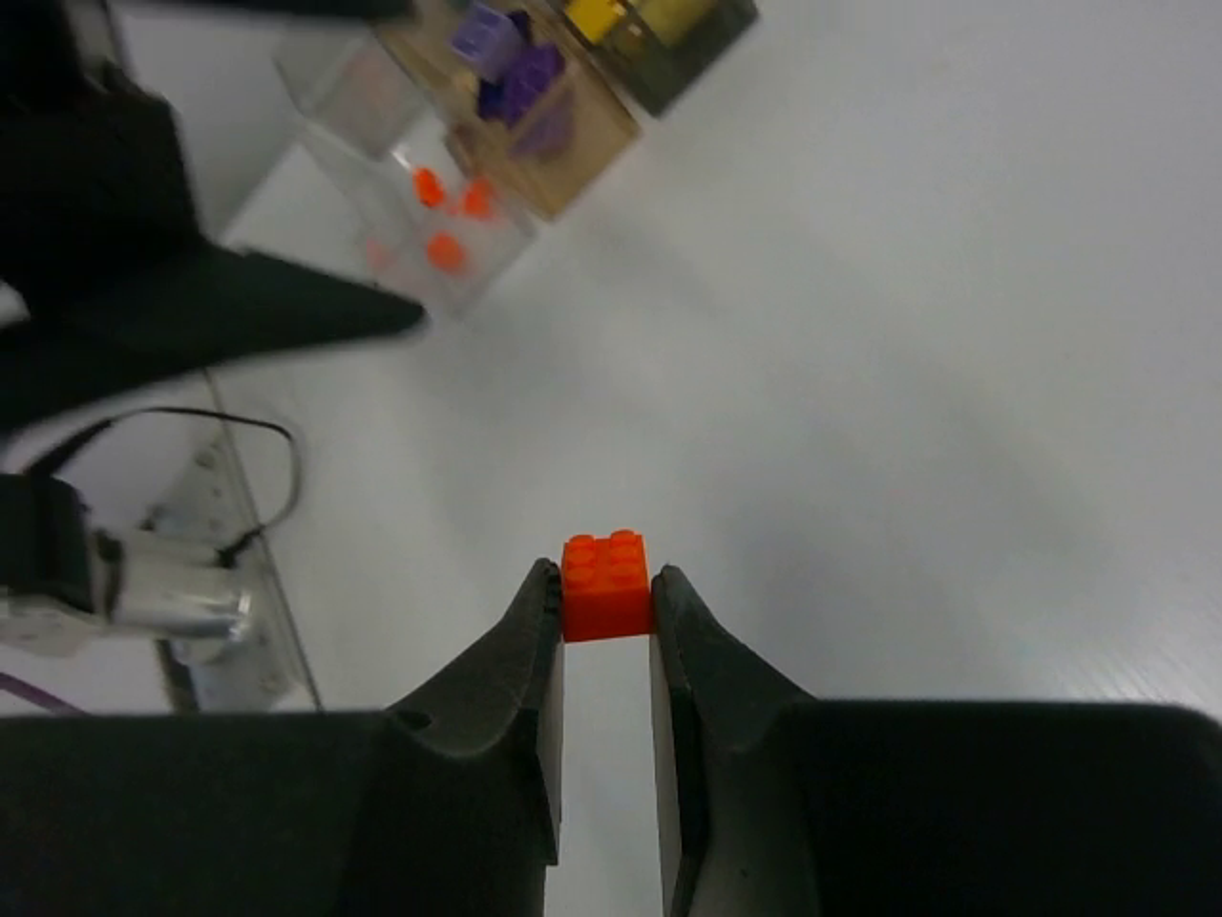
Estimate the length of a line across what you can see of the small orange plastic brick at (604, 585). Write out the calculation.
Actual size ≈ 1.5 cm
Endpoints: (561, 590), (648, 581)
Apparent size = √((648 - 561)² + (590 - 581)²) = 87 px
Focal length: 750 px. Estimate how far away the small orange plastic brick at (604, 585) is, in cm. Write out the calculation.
Distance from the camera = focal length · actual size / apparent size = 750 · 1.5 / 87 = 12.9 cm
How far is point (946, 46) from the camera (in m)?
0.330
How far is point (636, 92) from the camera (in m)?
0.383
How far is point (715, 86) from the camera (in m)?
0.388
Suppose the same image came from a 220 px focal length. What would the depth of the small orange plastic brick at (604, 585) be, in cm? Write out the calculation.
Distance from the camera = focal length · actual size / apparent size = 220 · 1.5 / 87 = 3.8 cm
